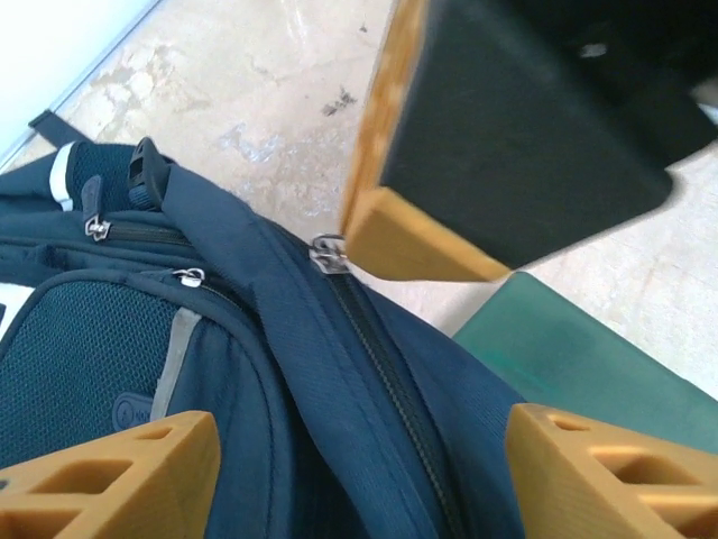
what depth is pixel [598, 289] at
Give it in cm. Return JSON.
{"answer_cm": 24.8}

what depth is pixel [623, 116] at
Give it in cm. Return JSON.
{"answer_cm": 6.7}

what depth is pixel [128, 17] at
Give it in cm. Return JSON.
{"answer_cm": 49.2}

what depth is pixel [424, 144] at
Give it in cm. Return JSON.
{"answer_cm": 7.1}

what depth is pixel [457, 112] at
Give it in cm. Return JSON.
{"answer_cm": 6.7}

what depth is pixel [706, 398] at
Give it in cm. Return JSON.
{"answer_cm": 19.4}

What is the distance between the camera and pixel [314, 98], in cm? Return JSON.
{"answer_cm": 37.1}

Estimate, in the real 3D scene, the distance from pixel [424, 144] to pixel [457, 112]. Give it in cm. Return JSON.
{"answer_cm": 0.7}

